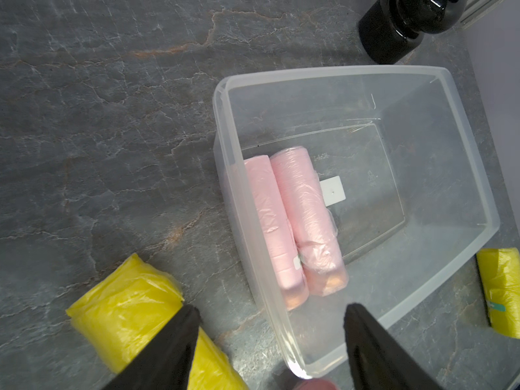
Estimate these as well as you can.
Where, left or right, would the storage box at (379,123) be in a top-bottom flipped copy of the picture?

Right

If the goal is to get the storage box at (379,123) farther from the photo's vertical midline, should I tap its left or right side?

Left

